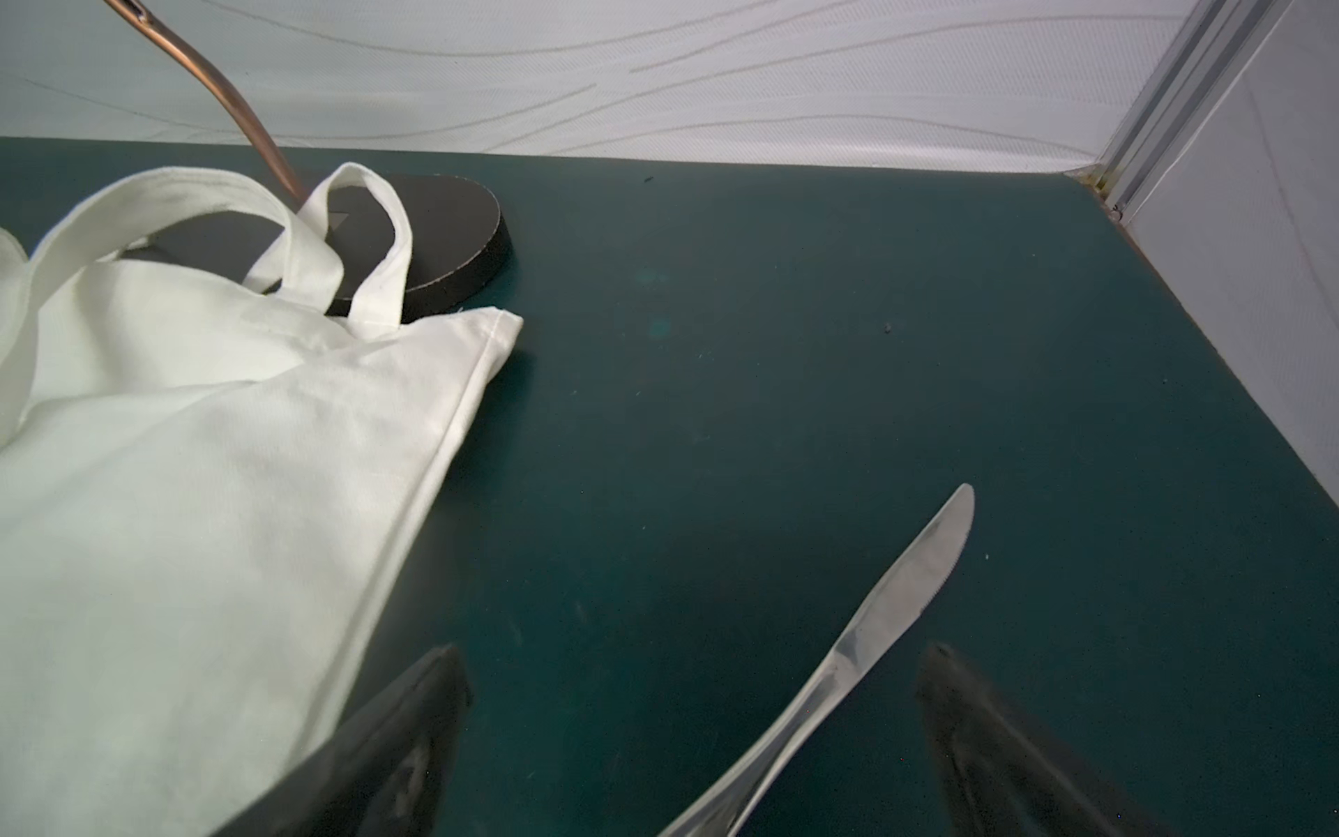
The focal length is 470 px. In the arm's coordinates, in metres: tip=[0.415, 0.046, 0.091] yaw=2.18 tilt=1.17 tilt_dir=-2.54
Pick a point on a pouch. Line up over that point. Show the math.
Pouch: at (218, 471)
Where the gripper would land: (688, 746)
Offset right in the image ≈ -0.163 m
Offset up in the image ≈ 0.067 m
Image right, in the arm's axes = (cos(yaw), sin(yaw)) = (cos(2.18), sin(2.18)) = (-0.572, 0.820)
Image up, in the arm's axes = (-sin(yaw), cos(yaw)) = (-0.820, -0.572)
Move = offset right × image right + offset up × image up = -0.163 × (-0.572, 0.820) + 0.067 × (-0.820, -0.572) = (0.038, -0.172) m
New position = tip + move = (0.415, 0.046) + (0.038, -0.172) = (0.453, -0.126) m
Distance to move = √(0.038² + (-0.172)²) = 0.176 m
Lined up before moving (within 0.02 m)? 0.176 ≥ 0.02, so no
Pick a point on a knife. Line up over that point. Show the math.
Knife: at (890, 600)
Where the gripper would land: (688, 746)
Offset right in the image ≈ 0.078 m
Offset up in the image ≈ 0.044 m
Image right, in the arm's axes = (cos(yaw), sin(yaw)) = (cos(2.18), sin(2.18)) = (-0.572, 0.820)
Image up, in the arm's axes = (-sin(yaw), cos(yaw)) = (-0.820, -0.572)
Move = offset right × image right + offset up × image up = 0.078 × (-0.572, 0.820) + 0.044 × (-0.820, -0.572) = (-0.081, 0.039) m
New position = tip + move = (0.415, 0.046) + (-0.081, 0.039) = (0.334, 0.085) m
Distance to move = √((-0.081)² + 0.039²) = 0.090 m
Lined up before moving (within 0.02 m)? 0.090 ≥ 0.02, so no
